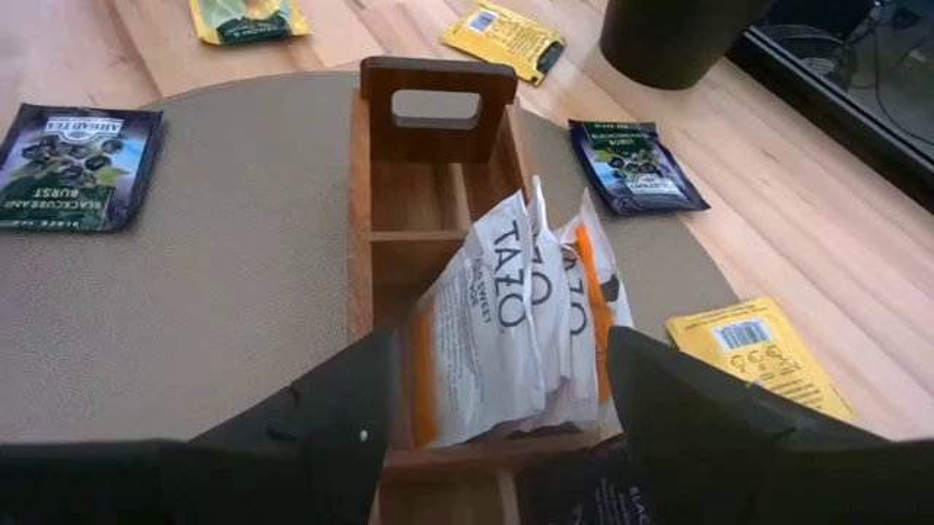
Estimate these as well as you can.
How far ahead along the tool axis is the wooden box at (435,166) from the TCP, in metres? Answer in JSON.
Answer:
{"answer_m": 0.156}
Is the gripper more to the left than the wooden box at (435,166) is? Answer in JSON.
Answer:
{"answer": false}
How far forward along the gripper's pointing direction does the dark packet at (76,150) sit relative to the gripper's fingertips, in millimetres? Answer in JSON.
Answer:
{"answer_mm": 130}
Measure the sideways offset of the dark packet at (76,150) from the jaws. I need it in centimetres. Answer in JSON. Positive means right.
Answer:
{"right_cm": -19.4}
